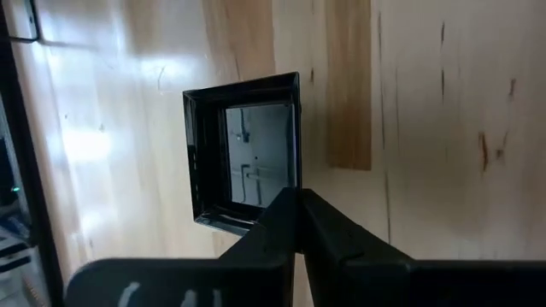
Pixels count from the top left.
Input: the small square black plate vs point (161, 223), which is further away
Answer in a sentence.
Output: The more distant is point (161, 223).
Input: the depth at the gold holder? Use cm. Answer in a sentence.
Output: The camera can't see the gold holder from here.
